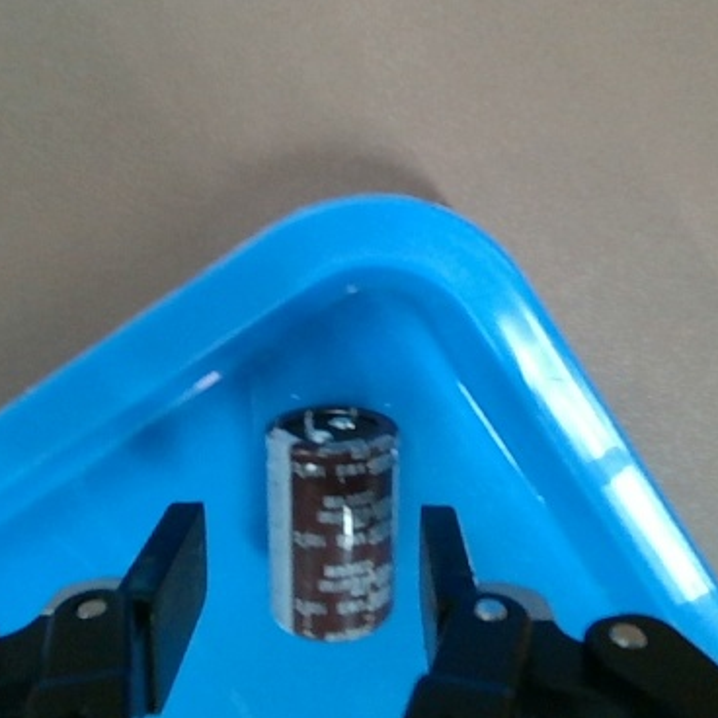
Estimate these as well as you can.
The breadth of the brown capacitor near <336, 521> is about 2.8 centimeters.
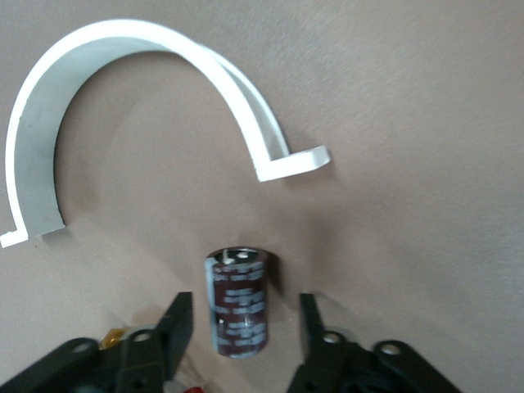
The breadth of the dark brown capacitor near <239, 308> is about 2.8 centimeters.
